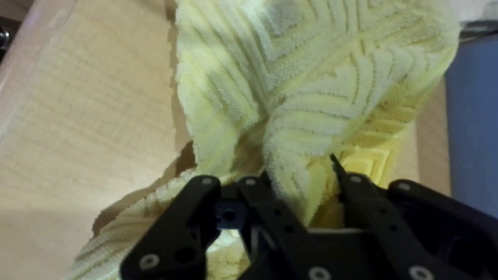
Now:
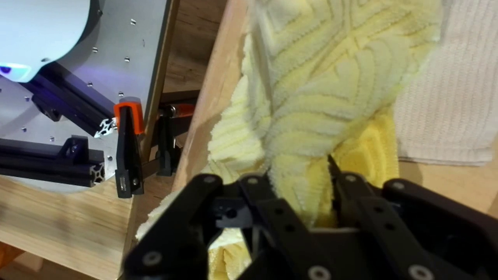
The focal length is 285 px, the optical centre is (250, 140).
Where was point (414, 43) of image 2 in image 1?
moved
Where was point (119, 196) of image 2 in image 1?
out of view
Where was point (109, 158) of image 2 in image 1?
out of view
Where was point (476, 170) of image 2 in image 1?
hidden
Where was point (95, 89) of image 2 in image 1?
out of view
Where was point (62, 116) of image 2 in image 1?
out of view
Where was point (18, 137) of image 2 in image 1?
out of view
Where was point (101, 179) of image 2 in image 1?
out of view
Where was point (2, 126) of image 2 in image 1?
out of view
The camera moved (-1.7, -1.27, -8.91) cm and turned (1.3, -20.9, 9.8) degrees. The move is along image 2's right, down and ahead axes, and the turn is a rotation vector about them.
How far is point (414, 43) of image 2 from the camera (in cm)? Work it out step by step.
Same point in image 1: it moved, so can't triangulate
Depth by eye ≈ 13.8 cm
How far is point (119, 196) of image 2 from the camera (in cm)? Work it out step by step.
Same point in image 1: out of view, so can't triangulate
Depth by eye ≈ 31.2 cm
